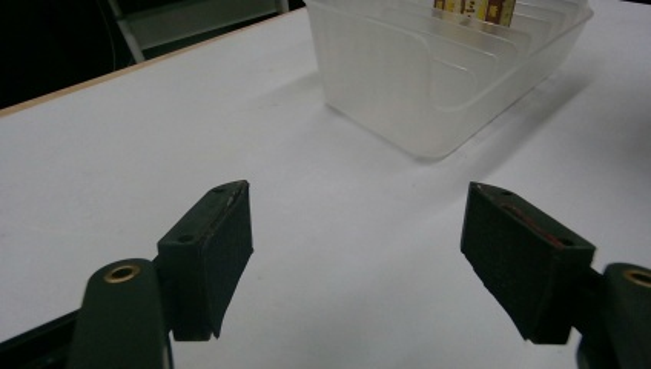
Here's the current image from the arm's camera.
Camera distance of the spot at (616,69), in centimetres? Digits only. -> 32.2
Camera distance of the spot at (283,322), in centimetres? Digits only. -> 17.2
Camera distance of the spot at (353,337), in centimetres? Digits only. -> 16.5
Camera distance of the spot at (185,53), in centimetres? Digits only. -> 41.1
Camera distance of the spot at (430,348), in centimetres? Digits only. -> 15.9
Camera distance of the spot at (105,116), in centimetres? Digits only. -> 32.2
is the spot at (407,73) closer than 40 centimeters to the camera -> Yes.
